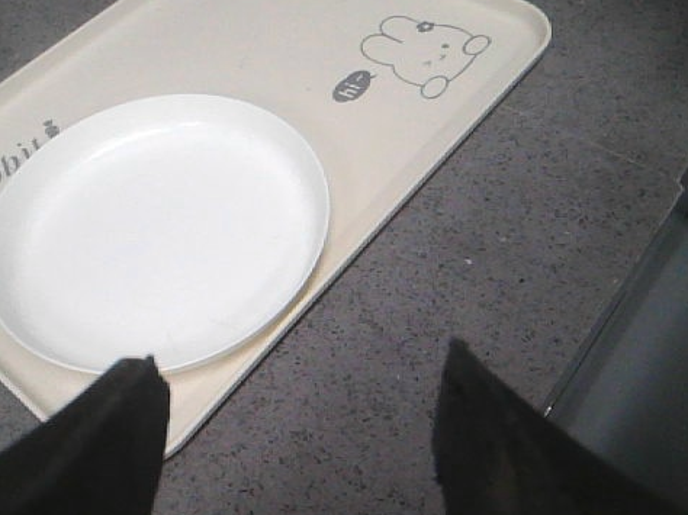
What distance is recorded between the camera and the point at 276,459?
0.316 metres

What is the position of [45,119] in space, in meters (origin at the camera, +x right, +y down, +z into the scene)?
(-0.190, -0.088, 0.445)

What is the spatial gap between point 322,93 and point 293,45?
0.052 metres

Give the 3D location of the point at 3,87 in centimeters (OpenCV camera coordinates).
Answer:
(-22.0, -11.0, 45.0)

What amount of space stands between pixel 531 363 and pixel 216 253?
16.6 cm

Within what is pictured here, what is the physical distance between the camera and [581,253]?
1.207 ft

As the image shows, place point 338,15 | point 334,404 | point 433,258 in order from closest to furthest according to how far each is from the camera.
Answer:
point 334,404
point 433,258
point 338,15

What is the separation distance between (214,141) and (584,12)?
0.257 m

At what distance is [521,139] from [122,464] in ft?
1.169

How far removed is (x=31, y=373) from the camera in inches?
13.38

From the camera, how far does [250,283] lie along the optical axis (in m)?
0.363

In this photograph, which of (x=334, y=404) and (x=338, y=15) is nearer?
(x=334, y=404)

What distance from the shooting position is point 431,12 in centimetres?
48.3

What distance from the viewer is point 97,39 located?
0.487m

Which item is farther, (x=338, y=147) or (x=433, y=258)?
(x=338, y=147)

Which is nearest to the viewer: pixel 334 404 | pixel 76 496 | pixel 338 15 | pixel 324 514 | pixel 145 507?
pixel 76 496

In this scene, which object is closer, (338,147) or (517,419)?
(517,419)

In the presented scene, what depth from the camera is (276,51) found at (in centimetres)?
47.2

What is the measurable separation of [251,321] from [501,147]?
0.580 feet

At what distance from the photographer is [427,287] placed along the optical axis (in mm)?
361

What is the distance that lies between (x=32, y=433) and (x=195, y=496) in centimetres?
23.6

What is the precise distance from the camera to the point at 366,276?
1.205ft

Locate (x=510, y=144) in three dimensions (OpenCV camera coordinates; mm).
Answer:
(95, -65, 413)
